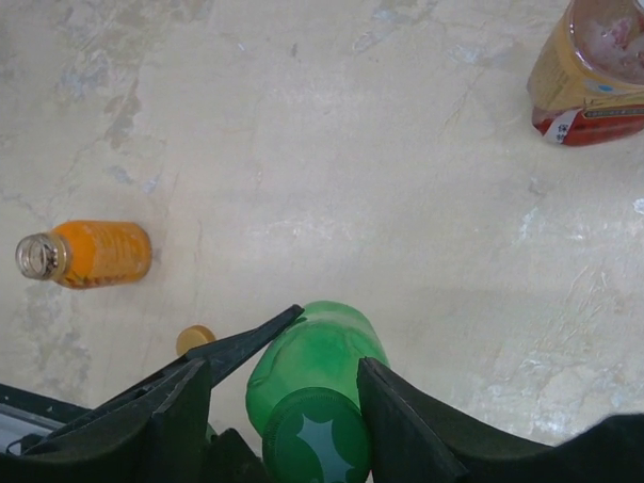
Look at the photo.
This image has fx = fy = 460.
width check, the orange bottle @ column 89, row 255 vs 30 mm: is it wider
Yes.
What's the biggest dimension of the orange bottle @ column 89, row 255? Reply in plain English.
I'd say 119 mm.
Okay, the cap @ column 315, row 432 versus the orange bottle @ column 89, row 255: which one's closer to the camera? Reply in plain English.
I'd say the cap.
